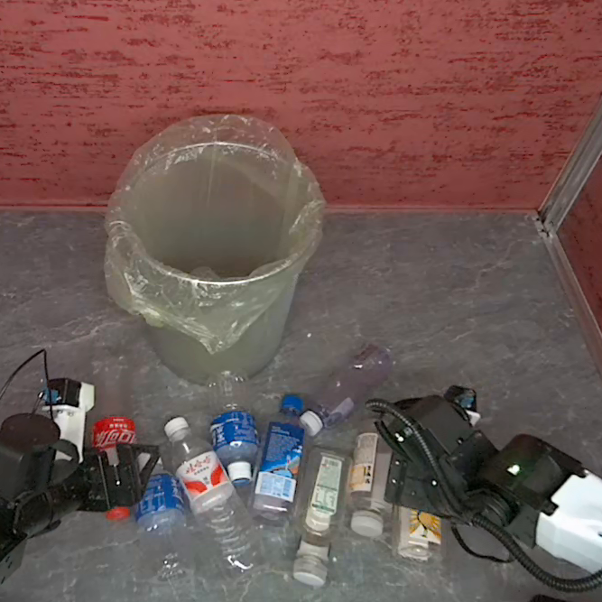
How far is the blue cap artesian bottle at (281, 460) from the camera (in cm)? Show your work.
Endpoints: (270, 525), (292, 395)
Real span ≈ 18.3 cm
Apparent span = √((292 − 270)² + (525 − 395)²) = 132 px
Focal length ≈ 650 px
Depth = focal length × real span ÷ apparent span = 650 × 18.3 ÷ 132 = 90.1 cm
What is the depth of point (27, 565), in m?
0.84
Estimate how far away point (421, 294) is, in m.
1.12
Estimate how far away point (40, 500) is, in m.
0.66
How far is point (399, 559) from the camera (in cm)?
83.7
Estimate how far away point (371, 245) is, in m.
1.19
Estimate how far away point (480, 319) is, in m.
1.09
